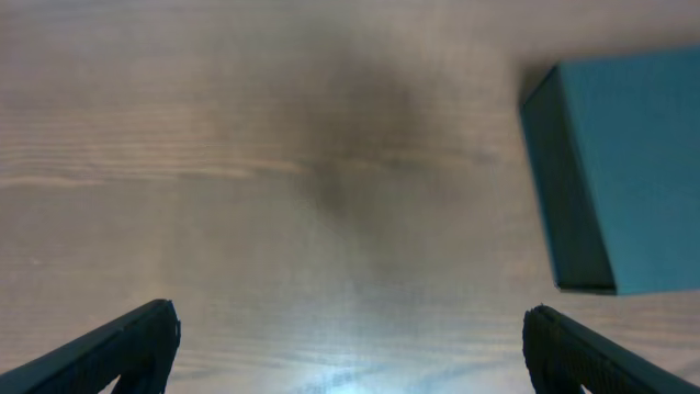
Along the camera's viewing axis, how much farther is point (93, 252) than point (662, 212)? No need to be exact.
Answer:
104 mm.
Along the camera's viewing axis, how much farther is point (465, 21) than point (228, 364)? No need to be exact.
Answer:
69 mm.
In the actual world, point (93, 252) is how far from point (465, 21)? No need to be exact.
Answer:
455 mm.
I'd like the distance from the camera to point (111, 217). No need to be exact.
Answer:
357 mm.
Determine whether point (79, 62) is positioned at a distance of less than 230 mm from the camera.
Answer:
No.
Looking at this photo, what's the depth of point (448, 159)? No need to be exact.
Answer:
352 mm.
How far would I have to move to get from point (448, 159) to point (79, 62) in a straight line? No need to be exact.
Answer:
425 mm.
How far is point (111, 217) away from point (662, 212)? No need to be exact.
Answer:
473 mm.
